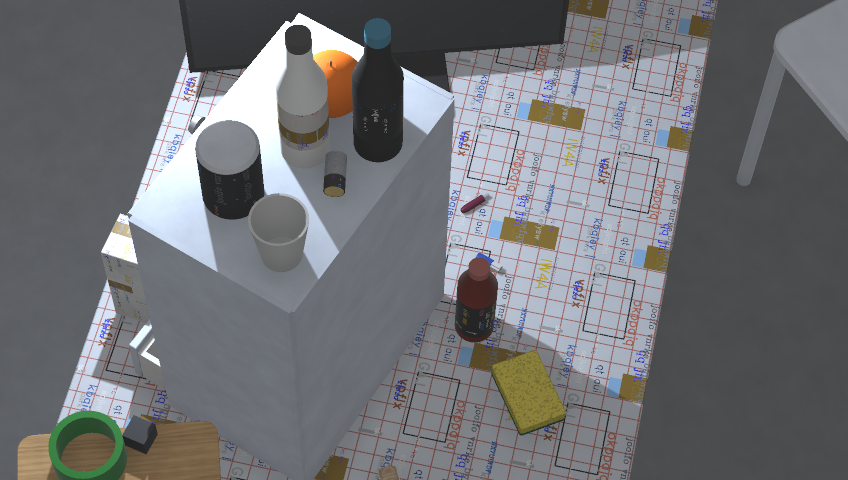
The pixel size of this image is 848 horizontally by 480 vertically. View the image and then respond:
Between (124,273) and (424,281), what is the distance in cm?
41.5

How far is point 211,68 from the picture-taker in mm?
2951

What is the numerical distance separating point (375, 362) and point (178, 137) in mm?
533

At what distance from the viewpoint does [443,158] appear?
250.5 cm

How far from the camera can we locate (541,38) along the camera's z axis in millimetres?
2975

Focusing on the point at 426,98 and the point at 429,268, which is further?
the point at 429,268

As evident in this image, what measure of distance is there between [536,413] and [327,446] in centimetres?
29.7

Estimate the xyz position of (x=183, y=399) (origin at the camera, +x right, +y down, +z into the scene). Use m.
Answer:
(-0.333, 0.221, 2.714)

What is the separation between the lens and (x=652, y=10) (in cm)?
312.9

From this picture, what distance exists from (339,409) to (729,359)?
3.869 feet

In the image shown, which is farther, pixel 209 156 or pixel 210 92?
pixel 210 92

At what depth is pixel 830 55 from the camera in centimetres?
340.6

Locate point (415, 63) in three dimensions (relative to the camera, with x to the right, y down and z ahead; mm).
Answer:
(-13, -275, 3058)

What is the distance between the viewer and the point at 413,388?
278.9 cm

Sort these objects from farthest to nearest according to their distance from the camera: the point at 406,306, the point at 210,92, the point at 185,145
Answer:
the point at 210,92, the point at 406,306, the point at 185,145

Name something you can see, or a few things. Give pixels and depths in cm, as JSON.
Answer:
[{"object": "bottle", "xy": [377, 96], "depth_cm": 224.9}, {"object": "battery", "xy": [335, 174], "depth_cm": 233.0}]

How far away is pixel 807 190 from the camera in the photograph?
12.494 ft

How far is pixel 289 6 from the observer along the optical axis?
2.838 metres
